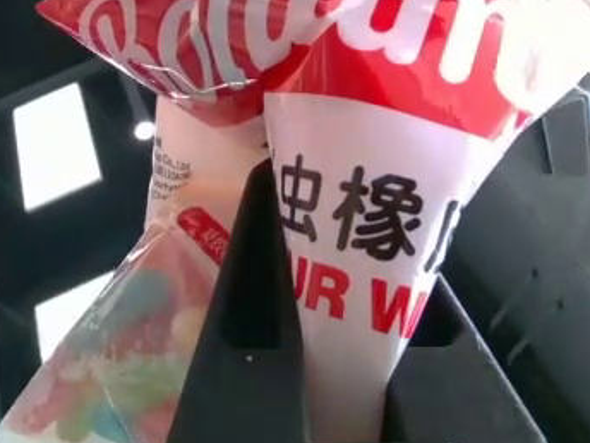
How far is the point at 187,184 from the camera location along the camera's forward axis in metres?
0.12

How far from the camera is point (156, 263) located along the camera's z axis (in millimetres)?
121

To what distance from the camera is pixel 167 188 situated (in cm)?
12.6

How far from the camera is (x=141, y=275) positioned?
0.398 ft

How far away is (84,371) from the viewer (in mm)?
117
